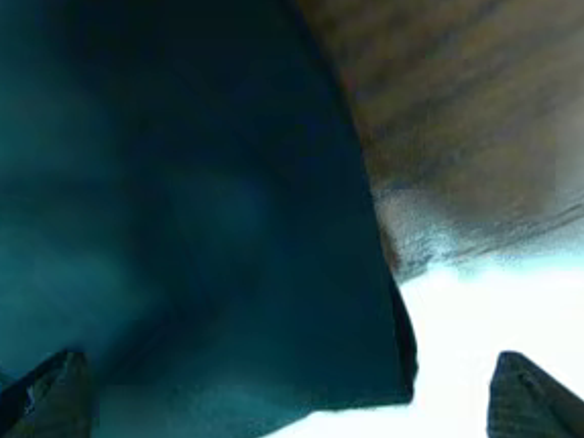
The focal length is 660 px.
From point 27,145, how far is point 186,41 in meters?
0.04

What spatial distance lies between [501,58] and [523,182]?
0.066ft

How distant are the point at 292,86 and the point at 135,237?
0.04 metres

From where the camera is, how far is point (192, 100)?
0.11 meters

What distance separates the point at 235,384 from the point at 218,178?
0.134 ft

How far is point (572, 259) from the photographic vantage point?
0.11 metres

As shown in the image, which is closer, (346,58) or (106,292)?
(346,58)

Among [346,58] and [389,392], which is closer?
[346,58]

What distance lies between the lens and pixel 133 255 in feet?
0.40

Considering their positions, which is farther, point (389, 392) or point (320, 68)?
point (389, 392)

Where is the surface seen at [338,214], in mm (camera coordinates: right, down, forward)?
(8, -1, 111)

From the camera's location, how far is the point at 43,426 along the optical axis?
7.9 cm

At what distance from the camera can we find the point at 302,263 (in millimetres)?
116

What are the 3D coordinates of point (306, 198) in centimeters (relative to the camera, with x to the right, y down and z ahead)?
(0.2, -0.4, 11.1)

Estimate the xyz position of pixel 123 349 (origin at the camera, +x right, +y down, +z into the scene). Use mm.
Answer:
(-33, 25, 130)

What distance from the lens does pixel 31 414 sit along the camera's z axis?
0.08 m

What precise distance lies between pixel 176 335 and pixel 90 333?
1.8 centimetres

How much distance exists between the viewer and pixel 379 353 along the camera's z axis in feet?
0.39

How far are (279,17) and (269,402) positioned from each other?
7.1 cm

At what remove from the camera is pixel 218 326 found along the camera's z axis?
124 mm

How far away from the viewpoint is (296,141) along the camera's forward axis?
107mm
